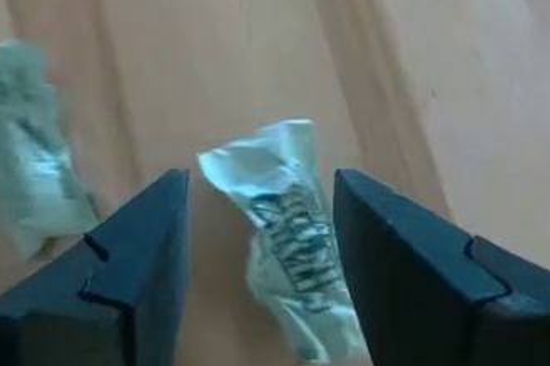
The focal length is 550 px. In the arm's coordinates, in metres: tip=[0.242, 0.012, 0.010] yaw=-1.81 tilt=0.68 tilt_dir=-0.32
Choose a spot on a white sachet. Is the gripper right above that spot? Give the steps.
White sachet: at (261, 167)
Going straight down, the gripper lands at: (263, 208)
Error right in the image ≈ 0.000 m
Error up in the image ≈ 0.010 m
Image right, in the arm's axes = (cos(yaw), sin(yaw)) = (cos(-1.81), sin(-1.81)) = (-0.237, -0.972)
Image up, in the arm's axes = (-sin(yaw), cos(yaw)) = (0.972, -0.237)
Move = error right × image right + error up × image up = 0.000 × (-0.237, -0.972) + 0.010 × (0.972, -0.237) = (0.010, -0.002) m
Goal = tip + move = (0.242, 0.012) + (0.010, -0.002) = (0.252, 0.010) m
Length of the move = √(0.010² + (-0.002)²) = 0.010 m
Lined up (within 0.02 m)? 0.010 < 0.02, so yes
